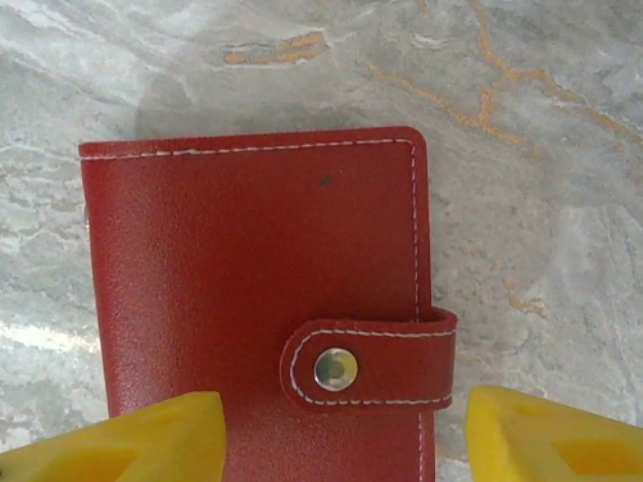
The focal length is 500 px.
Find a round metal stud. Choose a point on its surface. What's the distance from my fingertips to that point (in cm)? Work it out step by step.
Where the fingertips would meet: at (346, 413), depth ~ 9.3 cm
Round metal stud: at (336, 367), depth ~ 11.0 cm
Ahead = object depth - fingertip depth = 11.0 - 9.3 = 1.7 cm
Right of the fingertips ~ -0.2 cm
Down from the fingertips ~ -0.4 cm
Distance = sqrt(ahead**2 + right**2 + down**2) = sqrt(1.7**2 + (-0.2)**2 + (-0.4)**2) = 1.8 cm
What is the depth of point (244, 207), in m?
0.11
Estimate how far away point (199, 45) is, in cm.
11.6
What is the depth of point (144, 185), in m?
0.11
